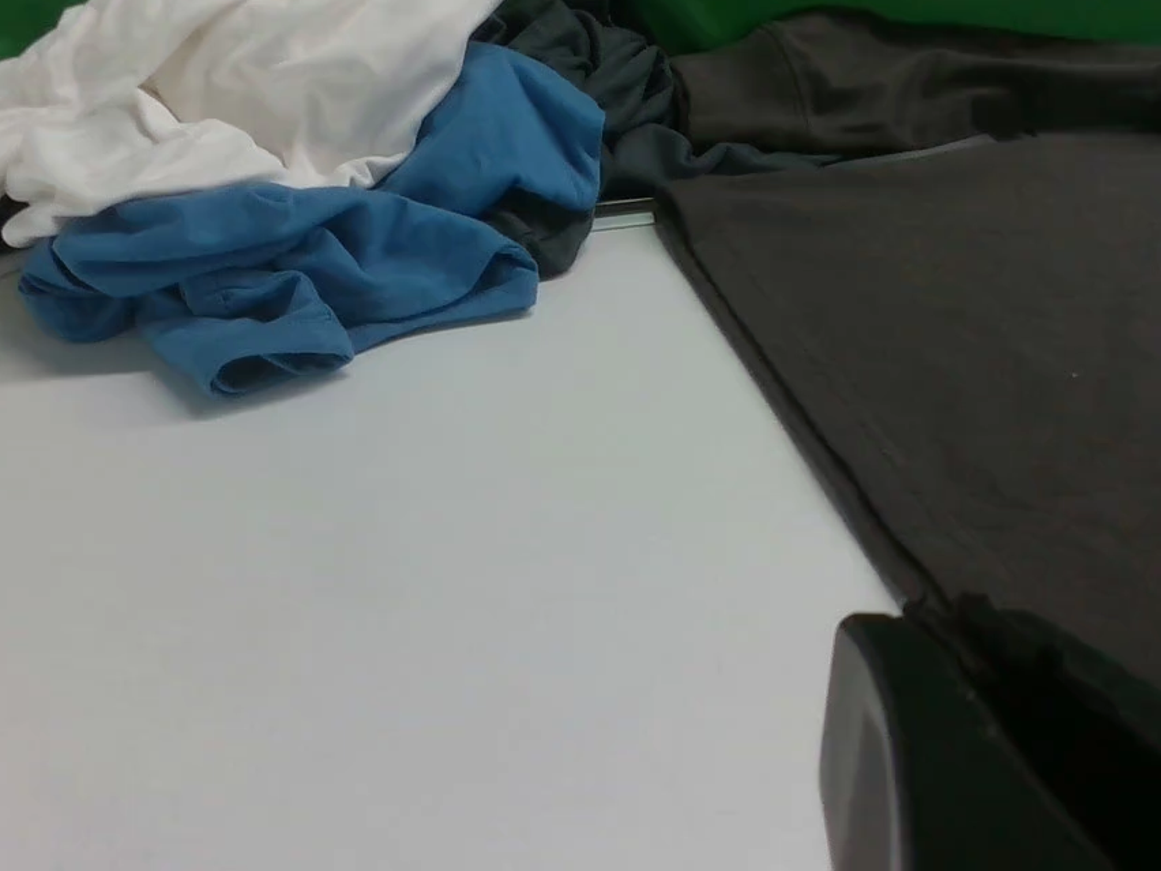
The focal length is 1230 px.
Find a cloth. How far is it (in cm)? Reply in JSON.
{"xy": [267, 276], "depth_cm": 46.0}
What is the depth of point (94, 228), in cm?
46.1
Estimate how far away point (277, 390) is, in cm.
45.0
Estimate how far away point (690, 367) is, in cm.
44.2
